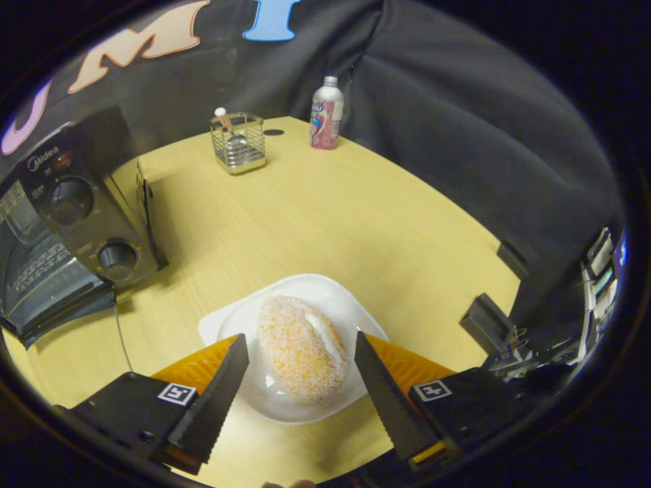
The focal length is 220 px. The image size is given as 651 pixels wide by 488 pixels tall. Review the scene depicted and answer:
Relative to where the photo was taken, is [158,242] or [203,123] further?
[203,123]

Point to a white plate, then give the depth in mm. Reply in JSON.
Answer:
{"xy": [226, 325], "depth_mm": 176}

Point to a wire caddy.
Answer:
(238,142)

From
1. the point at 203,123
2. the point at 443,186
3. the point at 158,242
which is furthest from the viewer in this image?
the point at 443,186

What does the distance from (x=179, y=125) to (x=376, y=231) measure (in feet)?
1.939

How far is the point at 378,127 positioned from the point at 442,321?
2.491ft

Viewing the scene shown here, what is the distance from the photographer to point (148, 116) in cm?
33.1

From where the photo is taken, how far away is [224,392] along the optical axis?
0.245 feet

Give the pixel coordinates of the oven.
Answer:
(63, 230)

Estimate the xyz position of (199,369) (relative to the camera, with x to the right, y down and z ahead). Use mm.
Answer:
(-61, 72, 80)

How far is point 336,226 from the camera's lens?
29.8 cm

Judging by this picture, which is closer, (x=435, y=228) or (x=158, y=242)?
(x=158, y=242)

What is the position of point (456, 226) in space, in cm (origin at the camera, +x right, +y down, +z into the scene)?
(24.2, -4.0, 35.7)

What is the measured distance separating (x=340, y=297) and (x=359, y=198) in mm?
201

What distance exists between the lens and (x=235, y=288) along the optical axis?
8.41 inches

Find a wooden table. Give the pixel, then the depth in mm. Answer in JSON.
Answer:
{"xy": [341, 224], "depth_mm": 302}

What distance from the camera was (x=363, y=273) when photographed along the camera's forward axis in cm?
25.5

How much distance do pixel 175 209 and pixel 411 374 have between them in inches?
13.68

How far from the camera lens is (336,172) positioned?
0.390 metres

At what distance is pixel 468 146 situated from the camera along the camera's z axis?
1.589ft

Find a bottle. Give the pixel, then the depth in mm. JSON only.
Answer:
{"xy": [326, 112], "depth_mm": 373}

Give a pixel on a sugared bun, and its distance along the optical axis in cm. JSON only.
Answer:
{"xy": [300, 348], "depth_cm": 13.7}

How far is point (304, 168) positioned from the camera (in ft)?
1.249
